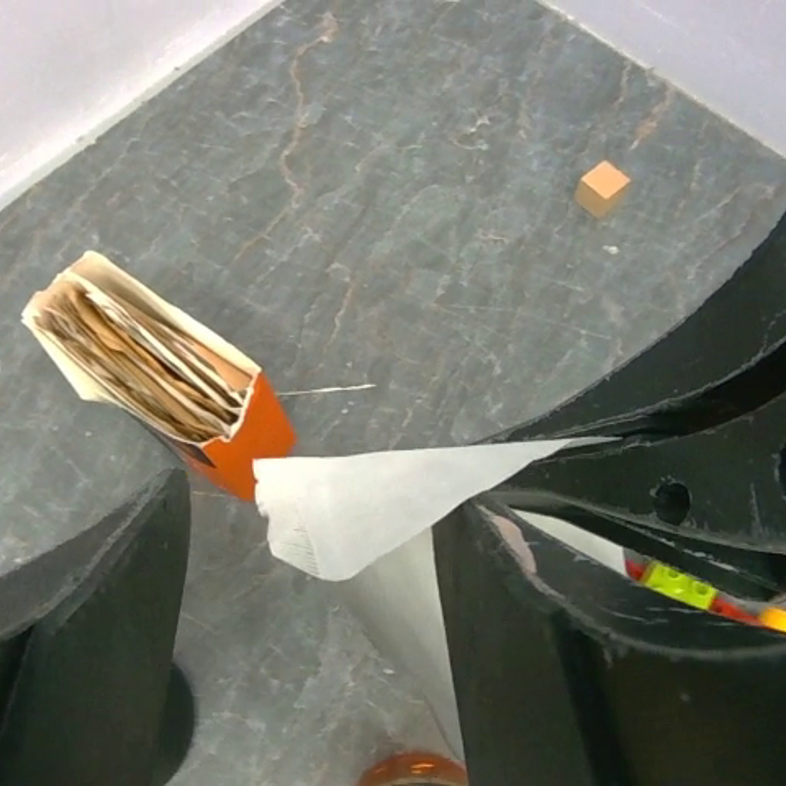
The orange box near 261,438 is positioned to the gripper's left.
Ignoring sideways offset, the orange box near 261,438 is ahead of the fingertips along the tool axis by 161 millimeters.
